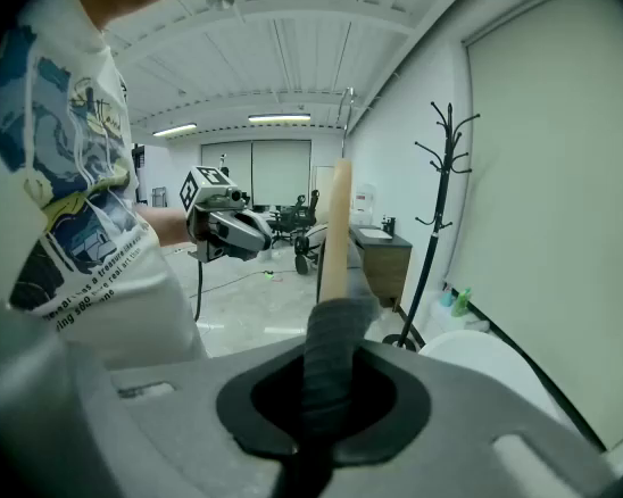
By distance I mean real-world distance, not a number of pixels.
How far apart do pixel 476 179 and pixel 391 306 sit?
1.45 metres

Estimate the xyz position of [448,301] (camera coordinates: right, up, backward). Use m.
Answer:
(0.992, -0.394, -0.998)

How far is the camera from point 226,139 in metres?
4.23

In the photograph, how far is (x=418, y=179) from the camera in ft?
4.29

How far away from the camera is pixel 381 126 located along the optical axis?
2.10 m

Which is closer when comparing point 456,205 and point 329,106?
point 456,205

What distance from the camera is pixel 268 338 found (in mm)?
1333

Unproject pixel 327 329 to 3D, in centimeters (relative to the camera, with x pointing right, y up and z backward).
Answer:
(0.7, -3.8, -7.7)

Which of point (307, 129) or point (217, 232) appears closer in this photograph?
point (217, 232)

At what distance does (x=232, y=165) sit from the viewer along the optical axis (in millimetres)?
4567

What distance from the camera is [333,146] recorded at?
167.77 inches

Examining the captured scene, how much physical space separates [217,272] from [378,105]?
11.792ft

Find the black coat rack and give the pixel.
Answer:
[435,207]

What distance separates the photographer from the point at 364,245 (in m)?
1.41

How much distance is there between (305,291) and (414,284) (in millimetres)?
1192

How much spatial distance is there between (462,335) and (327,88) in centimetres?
349.8

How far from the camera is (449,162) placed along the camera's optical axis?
684 mm

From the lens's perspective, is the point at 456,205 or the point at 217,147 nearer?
the point at 456,205
